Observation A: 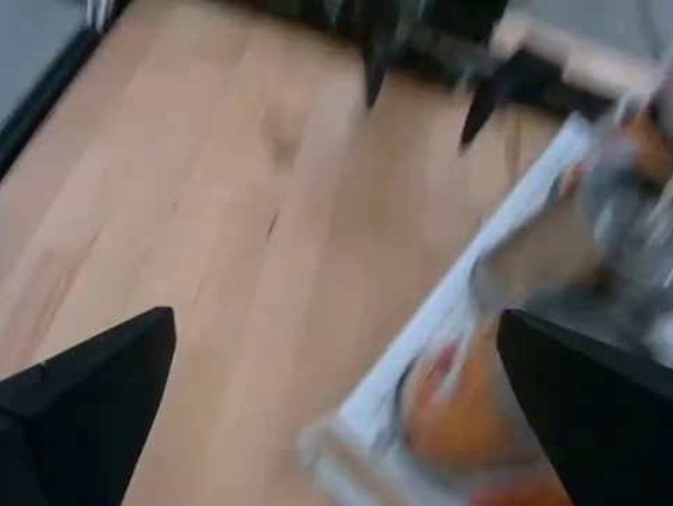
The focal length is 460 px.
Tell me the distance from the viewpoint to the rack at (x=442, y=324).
~26.1 cm

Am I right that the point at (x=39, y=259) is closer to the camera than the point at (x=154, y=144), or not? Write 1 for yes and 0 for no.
1

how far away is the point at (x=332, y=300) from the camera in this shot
~40.0 cm

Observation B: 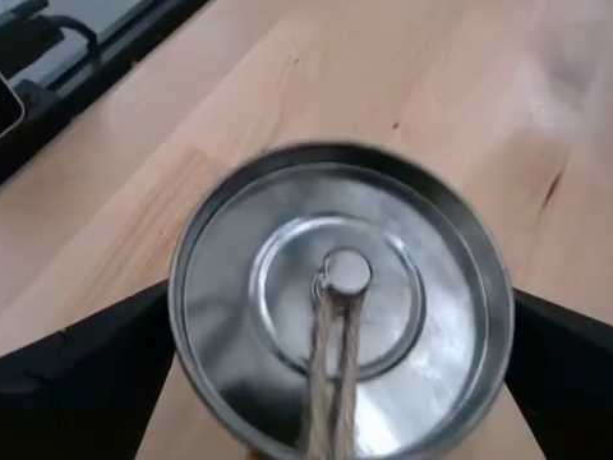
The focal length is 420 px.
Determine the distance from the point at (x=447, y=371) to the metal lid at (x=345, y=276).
~2.7 cm

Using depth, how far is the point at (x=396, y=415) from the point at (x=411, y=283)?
~2.7 cm

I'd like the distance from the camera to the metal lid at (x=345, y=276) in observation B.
~8.5 cm

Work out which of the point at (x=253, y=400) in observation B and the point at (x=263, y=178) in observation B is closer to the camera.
the point at (x=253, y=400) in observation B

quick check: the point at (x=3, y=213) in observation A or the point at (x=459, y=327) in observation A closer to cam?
the point at (x=459, y=327) in observation A

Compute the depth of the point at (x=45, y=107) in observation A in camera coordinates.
~40.7 cm

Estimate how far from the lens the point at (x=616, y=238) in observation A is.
~21.0 cm

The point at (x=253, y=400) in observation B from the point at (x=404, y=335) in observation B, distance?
~3.2 cm

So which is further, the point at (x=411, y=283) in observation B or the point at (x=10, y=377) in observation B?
the point at (x=411, y=283) in observation B

